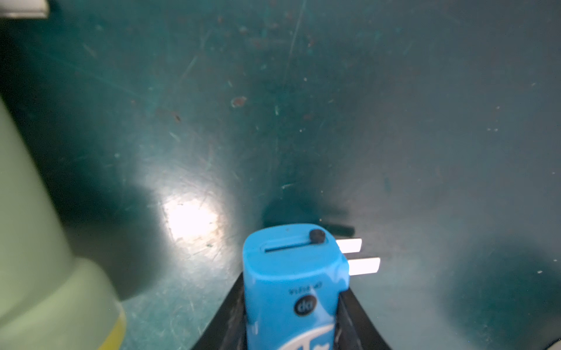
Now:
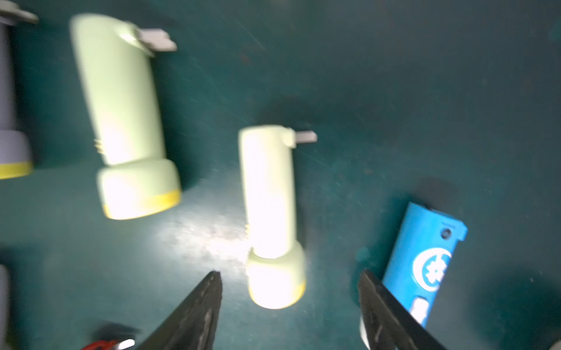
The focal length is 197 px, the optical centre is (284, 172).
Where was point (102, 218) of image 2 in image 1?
out of view
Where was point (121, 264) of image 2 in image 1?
out of view
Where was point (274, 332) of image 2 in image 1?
out of view
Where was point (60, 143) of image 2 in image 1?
out of view
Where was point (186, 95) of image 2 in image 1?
out of view
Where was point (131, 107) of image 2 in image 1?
out of view
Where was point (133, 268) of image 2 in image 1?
out of view
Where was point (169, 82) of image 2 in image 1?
out of view
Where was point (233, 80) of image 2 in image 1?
out of view
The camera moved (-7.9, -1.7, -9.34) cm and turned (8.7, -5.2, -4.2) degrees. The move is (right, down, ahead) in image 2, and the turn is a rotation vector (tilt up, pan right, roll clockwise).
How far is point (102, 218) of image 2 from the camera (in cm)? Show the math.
Match in image 1: out of view, so can't triangulate
Depth by eye: about 18.4 cm
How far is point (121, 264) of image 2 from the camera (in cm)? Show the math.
Match in image 1: out of view, so can't triangulate
Depth by eye: about 19.2 cm
